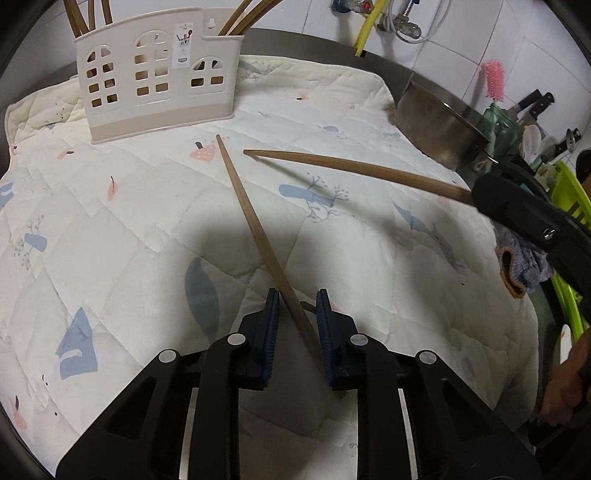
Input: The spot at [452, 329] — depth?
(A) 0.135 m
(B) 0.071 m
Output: (A) 0.135 m
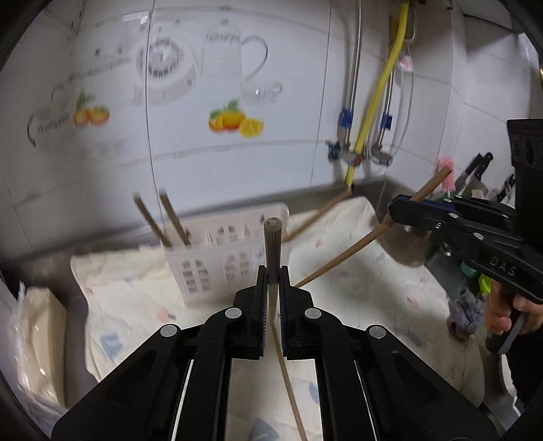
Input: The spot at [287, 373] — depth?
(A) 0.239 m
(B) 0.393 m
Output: (A) 0.239 m
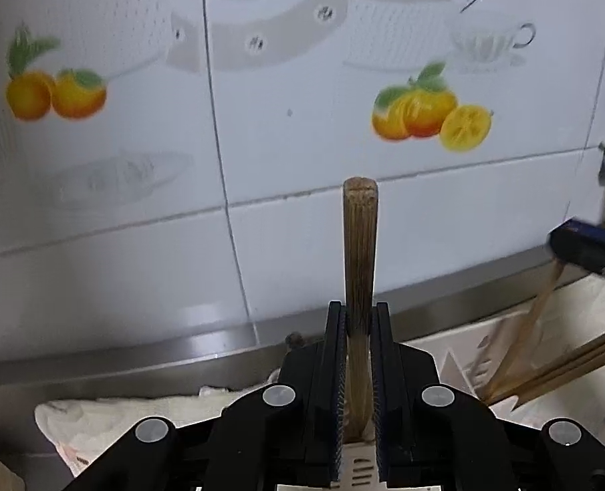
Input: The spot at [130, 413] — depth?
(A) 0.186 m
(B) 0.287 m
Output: (B) 0.287 m
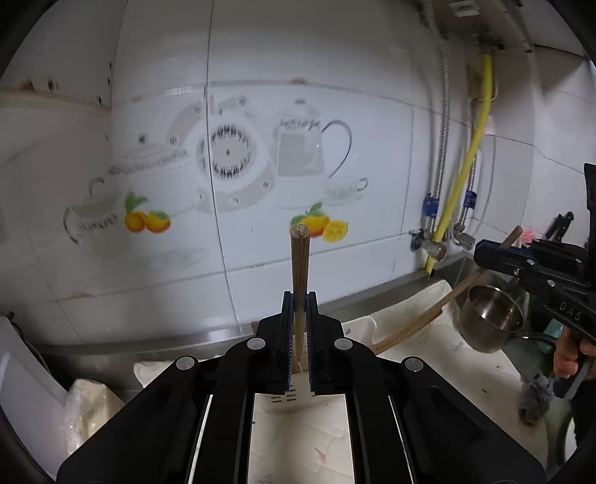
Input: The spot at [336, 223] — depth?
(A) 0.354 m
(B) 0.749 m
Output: (A) 0.354 m
